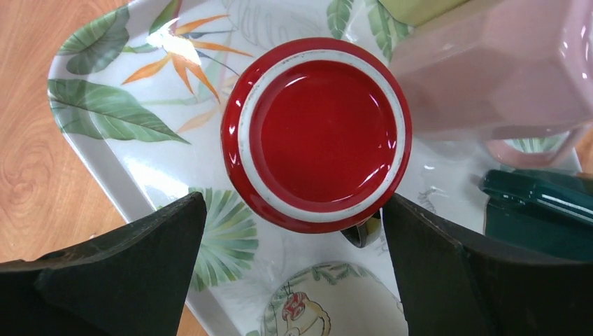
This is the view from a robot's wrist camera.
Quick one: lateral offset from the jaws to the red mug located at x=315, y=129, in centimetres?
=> Right by 1.5cm.
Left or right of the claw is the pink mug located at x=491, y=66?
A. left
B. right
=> B
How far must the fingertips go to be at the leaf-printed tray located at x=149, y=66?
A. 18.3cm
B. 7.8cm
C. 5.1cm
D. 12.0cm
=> D
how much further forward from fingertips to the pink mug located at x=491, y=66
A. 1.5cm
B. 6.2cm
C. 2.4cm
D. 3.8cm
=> D
